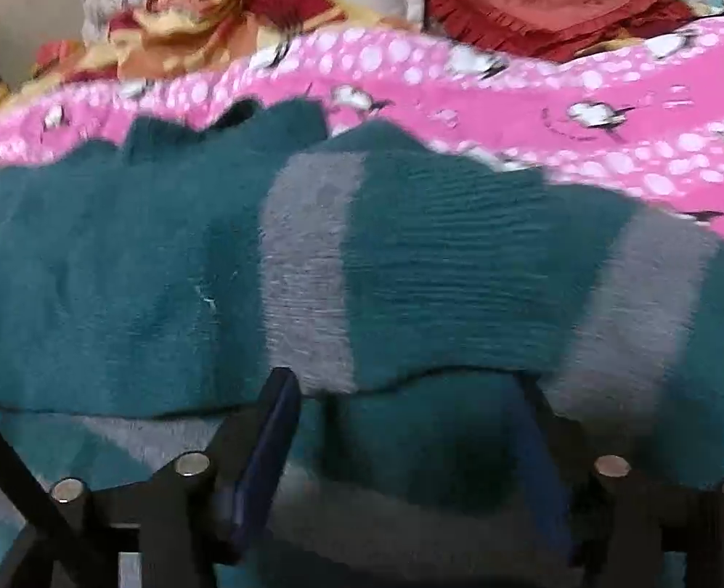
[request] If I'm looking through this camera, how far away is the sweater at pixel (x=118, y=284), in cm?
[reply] It's about 16.1 cm away.
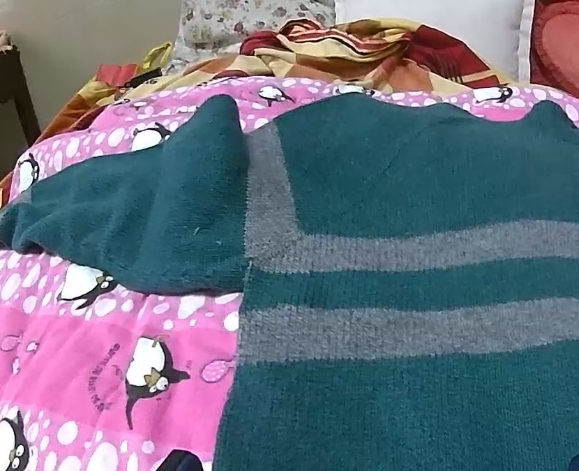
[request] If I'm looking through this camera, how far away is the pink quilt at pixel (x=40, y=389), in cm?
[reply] It's about 22.0 cm away.
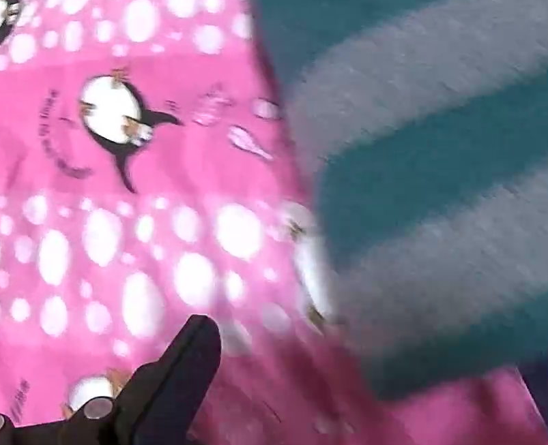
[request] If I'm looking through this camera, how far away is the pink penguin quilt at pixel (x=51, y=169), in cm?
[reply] It's about 17.7 cm away.
